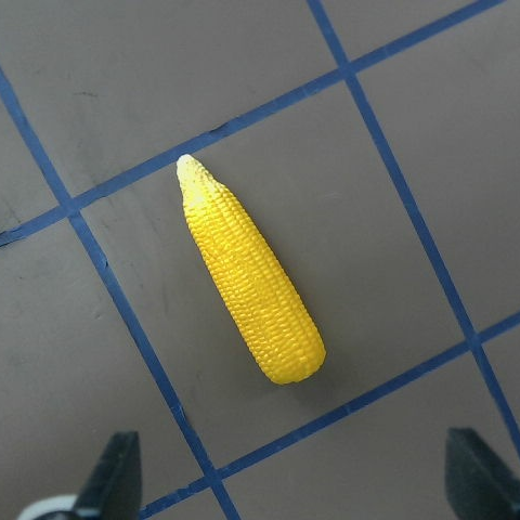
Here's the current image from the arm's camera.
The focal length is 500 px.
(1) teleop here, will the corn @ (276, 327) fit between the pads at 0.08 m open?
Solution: Yep
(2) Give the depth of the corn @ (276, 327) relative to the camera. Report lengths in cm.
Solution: About 35.2 cm.
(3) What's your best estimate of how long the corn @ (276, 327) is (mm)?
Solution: I make the corn @ (276, 327) about 182 mm.
